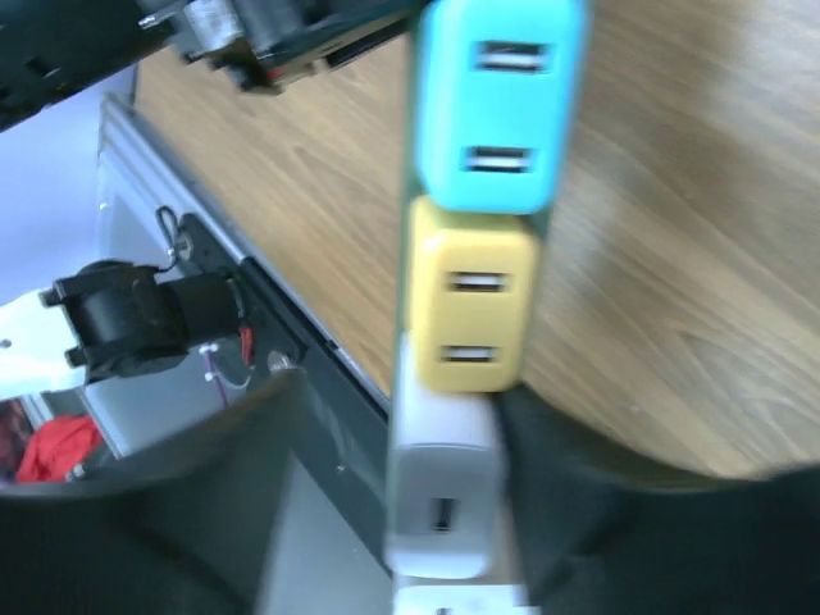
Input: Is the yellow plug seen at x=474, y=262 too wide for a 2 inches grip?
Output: no
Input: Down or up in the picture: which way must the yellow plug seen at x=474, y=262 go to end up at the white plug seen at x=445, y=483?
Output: down
